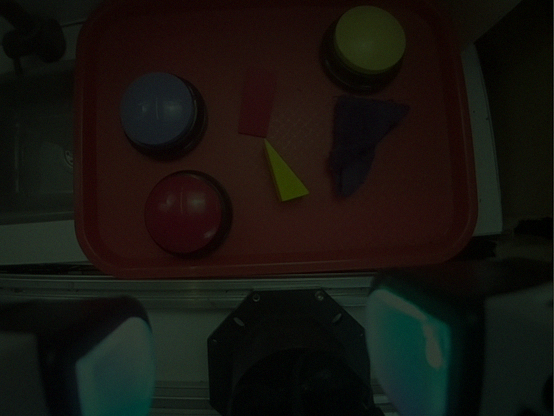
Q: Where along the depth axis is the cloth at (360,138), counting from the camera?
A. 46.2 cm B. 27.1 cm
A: B. 27.1 cm
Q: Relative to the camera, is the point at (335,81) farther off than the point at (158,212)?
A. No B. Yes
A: B. Yes
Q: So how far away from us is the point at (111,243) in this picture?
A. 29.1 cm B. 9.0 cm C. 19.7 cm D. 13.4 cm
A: A. 29.1 cm
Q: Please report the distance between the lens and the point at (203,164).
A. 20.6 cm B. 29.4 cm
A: B. 29.4 cm
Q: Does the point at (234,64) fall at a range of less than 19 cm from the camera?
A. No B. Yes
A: A. No
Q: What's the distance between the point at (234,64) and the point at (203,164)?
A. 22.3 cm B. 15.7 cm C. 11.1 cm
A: C. 11.1 cm
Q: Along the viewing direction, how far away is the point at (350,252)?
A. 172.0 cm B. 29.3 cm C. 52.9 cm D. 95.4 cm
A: B. 29.3 cm
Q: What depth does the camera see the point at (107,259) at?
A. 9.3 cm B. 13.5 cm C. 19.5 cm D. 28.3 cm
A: D. 28.3 cm
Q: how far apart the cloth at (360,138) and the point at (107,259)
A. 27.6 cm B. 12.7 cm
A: A. 27.6 cm
